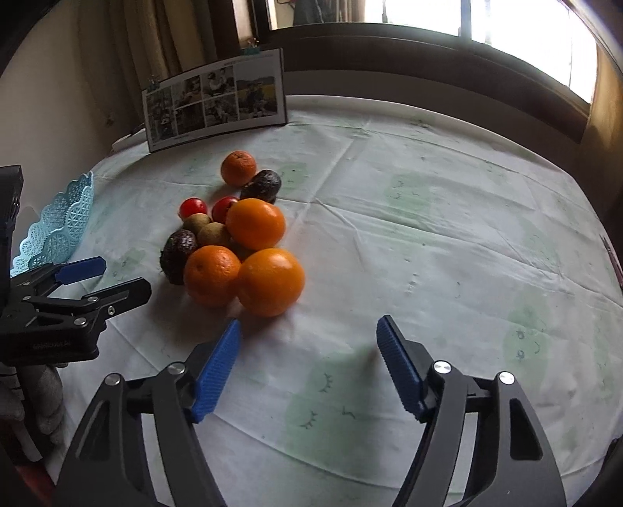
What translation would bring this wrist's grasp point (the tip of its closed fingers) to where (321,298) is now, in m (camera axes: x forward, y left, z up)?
(0.017, -0.006, 0.011)

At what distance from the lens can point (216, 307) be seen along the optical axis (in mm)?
148

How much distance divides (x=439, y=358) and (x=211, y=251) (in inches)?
5.80

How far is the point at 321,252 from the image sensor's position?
17.0 centimetres

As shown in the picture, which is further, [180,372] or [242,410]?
[242,410]

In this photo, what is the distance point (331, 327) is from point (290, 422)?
0.194 ft

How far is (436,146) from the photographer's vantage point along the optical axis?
274 mm

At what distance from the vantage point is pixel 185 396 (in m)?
0.062

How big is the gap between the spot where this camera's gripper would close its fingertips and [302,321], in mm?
10

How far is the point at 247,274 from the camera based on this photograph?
0.408 ft

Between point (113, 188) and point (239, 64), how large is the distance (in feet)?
1.001

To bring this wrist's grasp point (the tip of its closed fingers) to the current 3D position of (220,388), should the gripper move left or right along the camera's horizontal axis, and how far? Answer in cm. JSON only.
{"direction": "left", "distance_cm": 3.8}

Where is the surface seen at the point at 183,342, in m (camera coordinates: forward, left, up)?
(0.133, 0.081, -0.055)

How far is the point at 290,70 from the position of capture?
1.963 feet

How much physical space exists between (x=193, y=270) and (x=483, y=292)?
0.192 meters

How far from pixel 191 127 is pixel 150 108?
118mm

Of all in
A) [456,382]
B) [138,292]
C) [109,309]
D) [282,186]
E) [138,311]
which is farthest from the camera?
[282,186]

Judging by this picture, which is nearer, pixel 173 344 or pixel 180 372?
pixel 180 372

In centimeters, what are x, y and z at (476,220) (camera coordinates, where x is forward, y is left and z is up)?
(17.9, -15.2, 3.3)

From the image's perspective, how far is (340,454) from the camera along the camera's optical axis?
87mm

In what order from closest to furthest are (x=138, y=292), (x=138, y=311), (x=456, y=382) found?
(x=456, y=382)
(x=138, y=292)
(x=138, y=311)

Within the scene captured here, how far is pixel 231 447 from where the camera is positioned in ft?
0.300

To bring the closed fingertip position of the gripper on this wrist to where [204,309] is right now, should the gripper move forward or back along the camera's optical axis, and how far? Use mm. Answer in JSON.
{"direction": "forward", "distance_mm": 19}

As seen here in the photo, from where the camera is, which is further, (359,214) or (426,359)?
(359,214)

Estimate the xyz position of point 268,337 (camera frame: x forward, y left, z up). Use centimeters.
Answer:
(13.3, 2.4, -4.7)

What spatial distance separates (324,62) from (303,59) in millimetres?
72

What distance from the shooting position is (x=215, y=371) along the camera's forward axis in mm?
81
